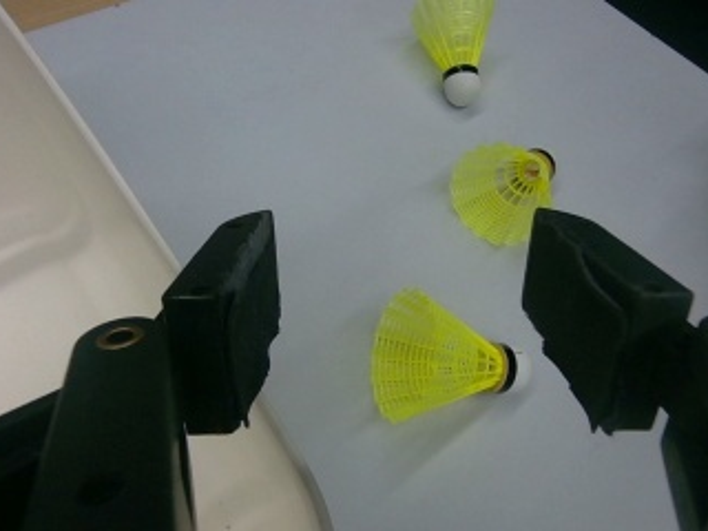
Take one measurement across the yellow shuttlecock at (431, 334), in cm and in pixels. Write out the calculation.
Real size ≈ 5.4 cm
Edges: (419, 290), (451, 400)
Size in pixels = sqrt((451 - 419)^2 + (400 - 290)^2) = 115 px
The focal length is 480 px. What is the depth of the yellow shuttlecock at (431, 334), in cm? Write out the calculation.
Distance from the camera = focal length * real size / size in pixels = 480 * 5.4 / 115 = 22.5 cm
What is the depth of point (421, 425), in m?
0.249
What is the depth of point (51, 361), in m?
0.229
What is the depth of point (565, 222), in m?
0.099
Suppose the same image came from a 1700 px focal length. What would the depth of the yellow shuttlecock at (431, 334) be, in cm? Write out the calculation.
Distance from the camera = focal length * real size / size in pixels = 1700 * 5.4 / 115 = 79.8 cm
